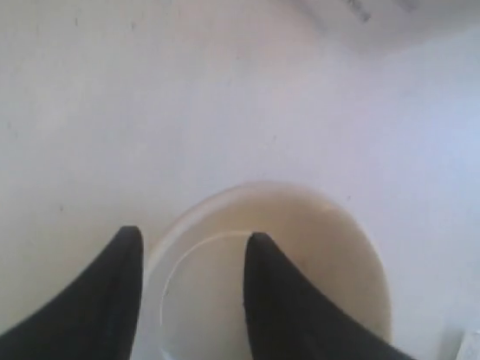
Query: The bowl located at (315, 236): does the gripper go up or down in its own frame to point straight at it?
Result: down
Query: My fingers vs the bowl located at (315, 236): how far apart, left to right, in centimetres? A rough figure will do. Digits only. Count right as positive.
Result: +6
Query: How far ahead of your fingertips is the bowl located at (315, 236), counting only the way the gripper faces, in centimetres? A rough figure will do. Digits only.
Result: 9
